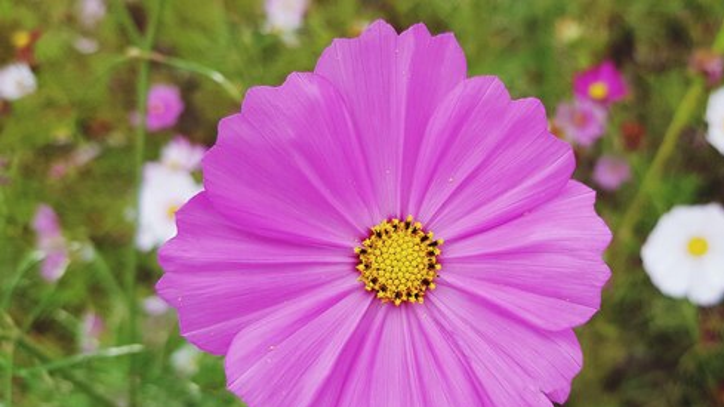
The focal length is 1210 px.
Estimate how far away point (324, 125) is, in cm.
19.8
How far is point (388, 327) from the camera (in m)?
0.213
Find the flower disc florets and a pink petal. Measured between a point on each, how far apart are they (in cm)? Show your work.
Flower disc florets: pixel (399, 261), depth ≈ 21.4 cm
Pink petal: pixel (393, 98), depth ≈ 19.9 cm
Difference in the image plane ≈ 2.7 cm
Depth difference = 21.4 - 19.9 = 1.5 cm
Distance = √(difference in the image plane² + depth difference²) = √(2.7² + 1.5²) = 3.1 cm
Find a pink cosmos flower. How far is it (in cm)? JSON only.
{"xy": [388, 256], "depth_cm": 21.5}
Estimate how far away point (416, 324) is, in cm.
21.3
